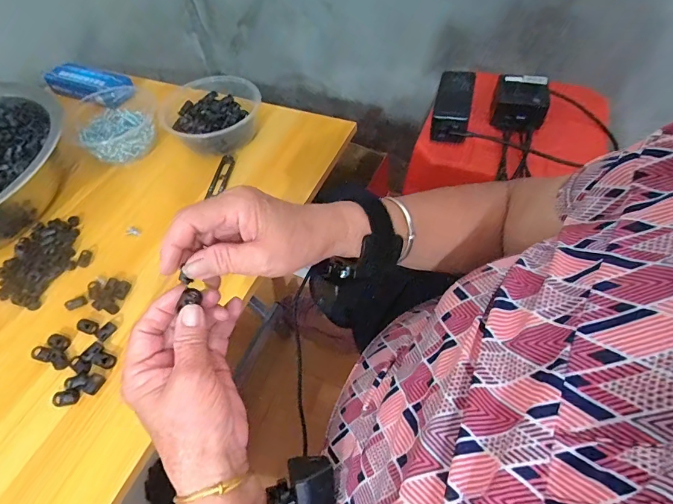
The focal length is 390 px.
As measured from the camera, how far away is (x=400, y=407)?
244mm

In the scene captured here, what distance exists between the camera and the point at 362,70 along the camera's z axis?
3.025 feet

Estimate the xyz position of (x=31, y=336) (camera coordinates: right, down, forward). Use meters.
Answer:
(-0.327, 0.091, 0.421)

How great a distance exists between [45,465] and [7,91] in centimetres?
49.9

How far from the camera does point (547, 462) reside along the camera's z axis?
153mm

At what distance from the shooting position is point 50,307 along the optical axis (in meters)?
0.440

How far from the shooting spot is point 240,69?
1.060 m

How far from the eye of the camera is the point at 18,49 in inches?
26.65

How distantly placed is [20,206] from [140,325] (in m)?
0.359

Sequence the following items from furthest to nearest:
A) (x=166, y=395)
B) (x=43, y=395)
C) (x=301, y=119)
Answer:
(x=301, y=119)
(x=43, y=395)
(x=166, y=395)

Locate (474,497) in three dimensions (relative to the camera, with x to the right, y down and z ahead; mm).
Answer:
(59, 106, 169)

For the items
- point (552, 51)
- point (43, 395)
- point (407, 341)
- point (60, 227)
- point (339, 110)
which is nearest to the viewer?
point (407, 341)

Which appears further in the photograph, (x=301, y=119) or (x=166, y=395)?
(x=301, y=119)

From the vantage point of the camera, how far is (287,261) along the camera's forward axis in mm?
264

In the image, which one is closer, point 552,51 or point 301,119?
point 301,119

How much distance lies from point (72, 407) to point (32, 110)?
0.429 m

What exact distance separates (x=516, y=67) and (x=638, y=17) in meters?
0.218

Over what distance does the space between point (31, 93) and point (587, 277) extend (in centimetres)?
69.2

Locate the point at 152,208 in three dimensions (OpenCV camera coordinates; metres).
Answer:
(-0.243, -0.057, 0.520)

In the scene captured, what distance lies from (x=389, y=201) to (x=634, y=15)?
2.511 ft

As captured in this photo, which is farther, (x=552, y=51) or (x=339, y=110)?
(x=339, y=110)

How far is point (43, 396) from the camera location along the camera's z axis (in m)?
0.379

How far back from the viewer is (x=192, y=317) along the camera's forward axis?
26.7 centimetres
